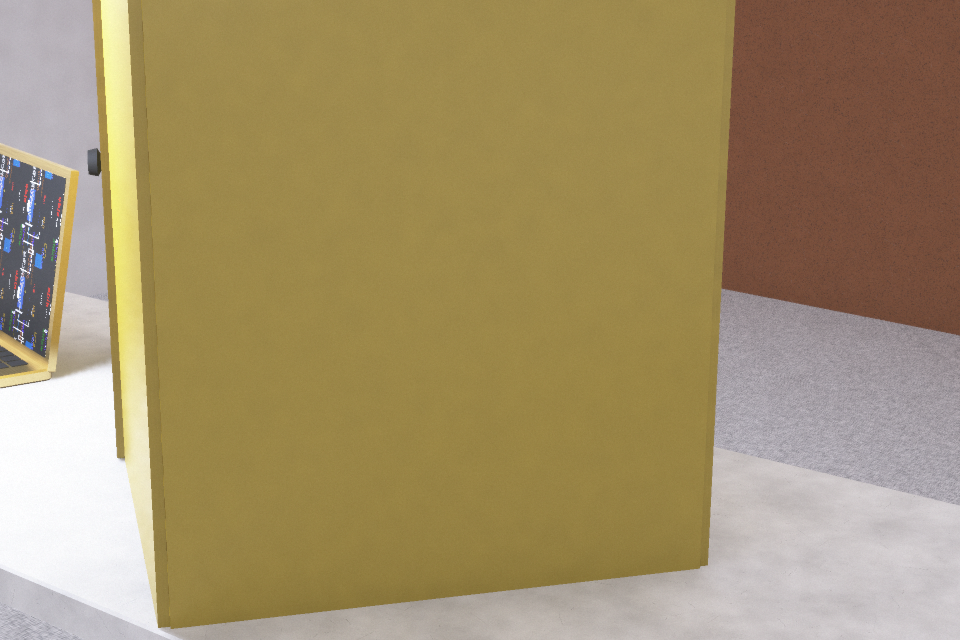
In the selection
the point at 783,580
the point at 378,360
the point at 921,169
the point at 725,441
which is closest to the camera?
the point at 378,360

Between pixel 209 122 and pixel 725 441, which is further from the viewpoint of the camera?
pixel 725 441

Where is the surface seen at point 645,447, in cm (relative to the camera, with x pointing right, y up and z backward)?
(11.0, -8.5, -104.5)

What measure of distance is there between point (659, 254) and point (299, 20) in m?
0.277

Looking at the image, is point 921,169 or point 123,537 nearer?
point 123,537

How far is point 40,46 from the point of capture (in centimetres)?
481.3

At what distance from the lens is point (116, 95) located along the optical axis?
3.471ft

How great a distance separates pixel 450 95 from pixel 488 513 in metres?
0.275

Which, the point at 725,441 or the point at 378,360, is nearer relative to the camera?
the point at 378,360

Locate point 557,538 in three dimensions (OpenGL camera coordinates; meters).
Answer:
(0.052, -0.146, -1.044)

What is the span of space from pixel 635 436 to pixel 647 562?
0.092 meters

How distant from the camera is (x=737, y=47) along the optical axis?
5066 mm

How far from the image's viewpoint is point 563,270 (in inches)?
39.27

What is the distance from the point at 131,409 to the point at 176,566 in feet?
0.616

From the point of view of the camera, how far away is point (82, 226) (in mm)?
5041

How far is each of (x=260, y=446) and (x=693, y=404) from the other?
0.290 m

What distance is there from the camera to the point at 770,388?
4.187m

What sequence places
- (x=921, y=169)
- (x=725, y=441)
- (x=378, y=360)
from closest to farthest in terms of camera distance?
1. (x=378, y=360)
2. (x=725, y=441)
3. (x=921, y=169)

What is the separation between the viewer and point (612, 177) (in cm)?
99.1

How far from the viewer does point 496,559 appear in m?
1.035

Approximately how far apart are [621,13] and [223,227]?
0.908 feet

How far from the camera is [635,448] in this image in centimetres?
104.4

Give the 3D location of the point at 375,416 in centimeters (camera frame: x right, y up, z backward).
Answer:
(-6.6, -6.1, -98.7)
